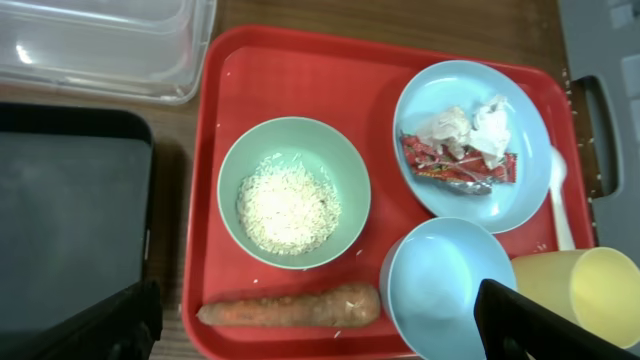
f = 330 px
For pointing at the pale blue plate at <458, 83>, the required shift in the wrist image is up.
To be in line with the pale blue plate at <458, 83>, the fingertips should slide 153 mm right.
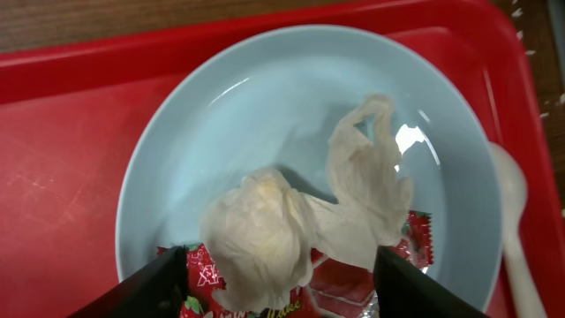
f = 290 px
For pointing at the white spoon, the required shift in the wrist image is down.
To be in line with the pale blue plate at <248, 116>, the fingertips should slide 16 mm left.
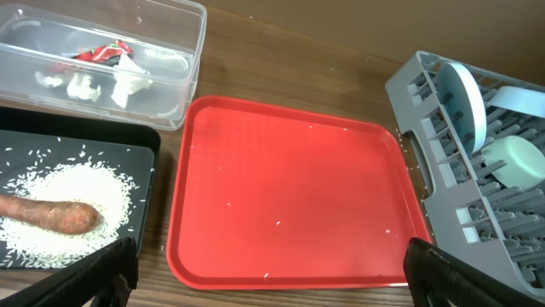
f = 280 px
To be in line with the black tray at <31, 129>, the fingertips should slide 317 mm left.
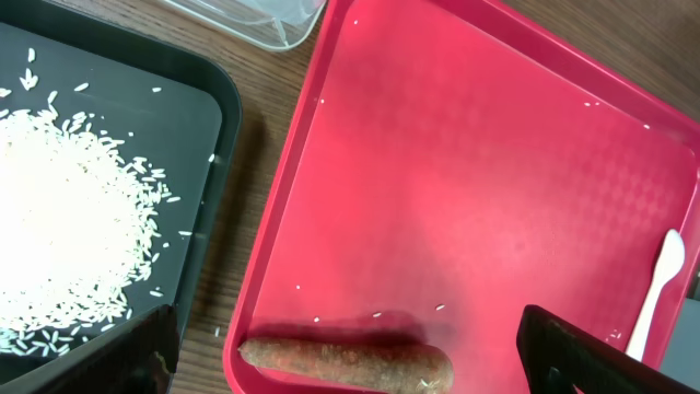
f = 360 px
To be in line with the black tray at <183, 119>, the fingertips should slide 92 mm left.
